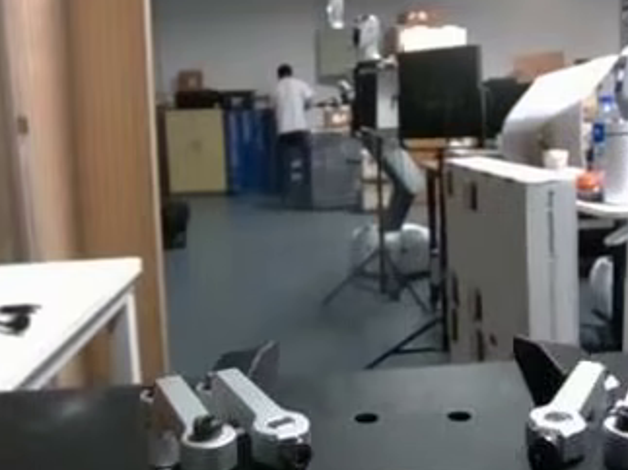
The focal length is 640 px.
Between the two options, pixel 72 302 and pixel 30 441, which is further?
pixel 72 302

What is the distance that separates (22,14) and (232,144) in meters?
6.344

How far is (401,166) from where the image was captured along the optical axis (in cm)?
381.0

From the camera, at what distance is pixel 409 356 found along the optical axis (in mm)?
2674

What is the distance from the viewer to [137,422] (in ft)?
1.844

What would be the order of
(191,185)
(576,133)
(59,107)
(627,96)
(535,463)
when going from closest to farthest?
(535,463), (59,107), (576,133), (627,96), (191,185)

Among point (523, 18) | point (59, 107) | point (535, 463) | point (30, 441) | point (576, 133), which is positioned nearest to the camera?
point (535, 463)

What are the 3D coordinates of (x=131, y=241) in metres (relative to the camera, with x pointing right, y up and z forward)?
(-0.592, -0.019, 2.162)

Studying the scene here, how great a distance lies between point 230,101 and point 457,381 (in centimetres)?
768.8

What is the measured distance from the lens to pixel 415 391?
0.581 meters

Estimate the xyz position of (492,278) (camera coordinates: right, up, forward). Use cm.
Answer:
(44.8, -10.9, 157.1)

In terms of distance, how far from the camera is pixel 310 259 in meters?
4.526

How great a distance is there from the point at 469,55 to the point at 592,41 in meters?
5.556

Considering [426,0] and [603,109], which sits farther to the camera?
[426,0]

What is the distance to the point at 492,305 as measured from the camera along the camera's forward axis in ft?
5.229

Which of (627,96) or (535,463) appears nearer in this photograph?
(535,463)

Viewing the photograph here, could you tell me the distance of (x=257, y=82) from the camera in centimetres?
781.1

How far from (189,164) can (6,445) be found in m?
7.834

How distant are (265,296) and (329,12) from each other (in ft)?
15.488

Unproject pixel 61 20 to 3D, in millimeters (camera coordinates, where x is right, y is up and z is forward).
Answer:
(-787, 674, 2045)

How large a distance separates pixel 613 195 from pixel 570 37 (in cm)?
623.3

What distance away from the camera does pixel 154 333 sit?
2.120 m

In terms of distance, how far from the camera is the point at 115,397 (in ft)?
2.022
